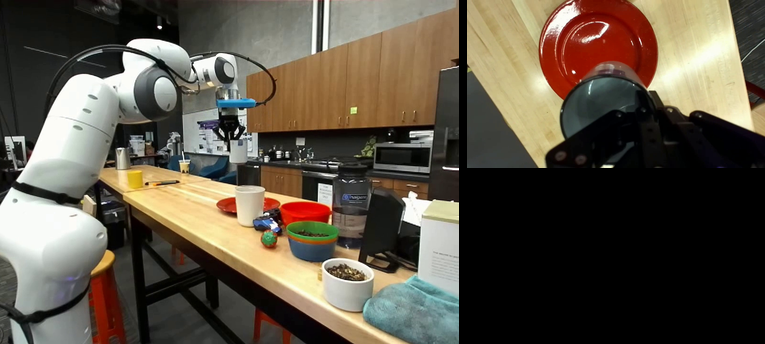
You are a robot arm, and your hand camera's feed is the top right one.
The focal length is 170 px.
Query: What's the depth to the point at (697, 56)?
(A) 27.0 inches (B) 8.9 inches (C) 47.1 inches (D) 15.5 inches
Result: D
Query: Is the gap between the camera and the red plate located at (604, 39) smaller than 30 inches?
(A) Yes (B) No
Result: A
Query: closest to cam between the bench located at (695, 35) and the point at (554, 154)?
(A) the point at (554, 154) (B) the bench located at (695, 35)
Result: A
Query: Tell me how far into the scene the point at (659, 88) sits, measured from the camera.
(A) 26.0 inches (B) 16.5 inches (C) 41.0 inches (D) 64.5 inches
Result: B
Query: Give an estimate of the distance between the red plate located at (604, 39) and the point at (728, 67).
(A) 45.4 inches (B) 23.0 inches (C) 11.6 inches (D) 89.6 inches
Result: C
